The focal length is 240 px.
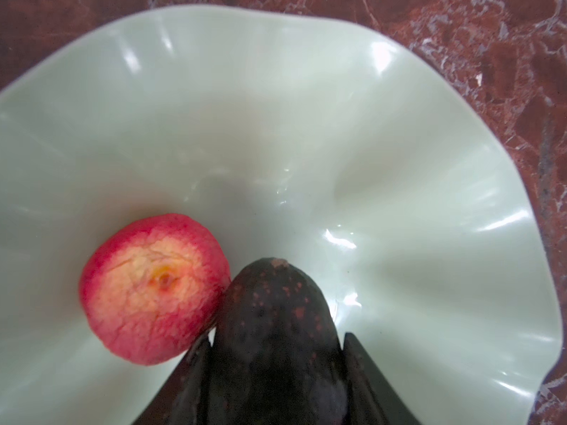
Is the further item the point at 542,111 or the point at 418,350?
the point at 542,111

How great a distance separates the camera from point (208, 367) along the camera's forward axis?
82 millimetres

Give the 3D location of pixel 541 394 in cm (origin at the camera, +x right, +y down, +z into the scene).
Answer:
(19.6, 12.9, 18.6)

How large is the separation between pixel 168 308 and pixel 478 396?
14.3 centimetres

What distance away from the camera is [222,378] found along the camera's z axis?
0.07m

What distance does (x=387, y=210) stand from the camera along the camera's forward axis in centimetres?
12.1

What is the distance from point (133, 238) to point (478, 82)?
20.2cm

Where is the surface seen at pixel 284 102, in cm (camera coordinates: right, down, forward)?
(0.0, -3.8, 8.8)

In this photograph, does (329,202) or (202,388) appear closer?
(202,388)

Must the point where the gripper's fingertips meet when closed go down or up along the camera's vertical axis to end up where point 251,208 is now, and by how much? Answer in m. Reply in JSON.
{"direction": "up", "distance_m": 0.052}

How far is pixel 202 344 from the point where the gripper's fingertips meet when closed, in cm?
2.8

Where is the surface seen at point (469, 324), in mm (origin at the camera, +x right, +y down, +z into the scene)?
(89, 50, 116)

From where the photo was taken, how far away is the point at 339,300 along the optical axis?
0.474ft

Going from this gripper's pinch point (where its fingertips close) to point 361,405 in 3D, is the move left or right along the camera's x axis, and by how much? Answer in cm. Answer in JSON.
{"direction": "right", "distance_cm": 2.5}

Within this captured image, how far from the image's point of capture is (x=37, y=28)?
0.11 m

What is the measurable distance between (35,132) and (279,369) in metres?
0.09

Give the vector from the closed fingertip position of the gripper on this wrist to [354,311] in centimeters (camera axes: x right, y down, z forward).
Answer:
(4.6, 0.5, 5.1)

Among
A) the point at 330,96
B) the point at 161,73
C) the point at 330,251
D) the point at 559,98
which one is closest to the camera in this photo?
the point at 161,73

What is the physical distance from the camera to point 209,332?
0.09m

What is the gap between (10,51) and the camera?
4.36 inches

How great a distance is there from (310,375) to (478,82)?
182mm

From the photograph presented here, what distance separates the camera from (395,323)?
0.14m

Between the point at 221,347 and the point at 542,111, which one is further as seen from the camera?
the point at 542,111

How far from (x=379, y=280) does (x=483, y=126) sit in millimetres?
114

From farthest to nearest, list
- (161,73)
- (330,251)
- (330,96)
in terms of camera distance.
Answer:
(330,251) → (330,96) → (161,73)

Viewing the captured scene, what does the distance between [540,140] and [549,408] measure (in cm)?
19.2

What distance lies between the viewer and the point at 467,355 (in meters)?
0.12
